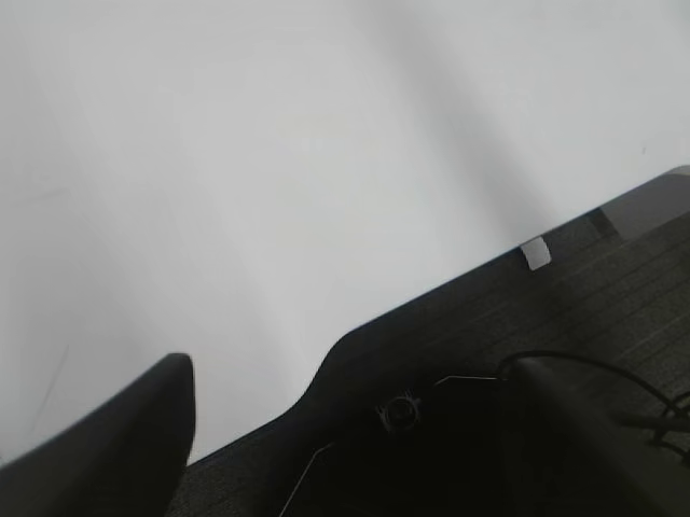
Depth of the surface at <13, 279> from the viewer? 282 mm
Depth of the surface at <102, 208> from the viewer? 305 mm
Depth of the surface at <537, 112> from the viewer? 394 mm
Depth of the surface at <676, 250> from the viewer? 1264 mm
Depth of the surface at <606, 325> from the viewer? 1169 mm
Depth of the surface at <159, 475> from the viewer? 100 mm
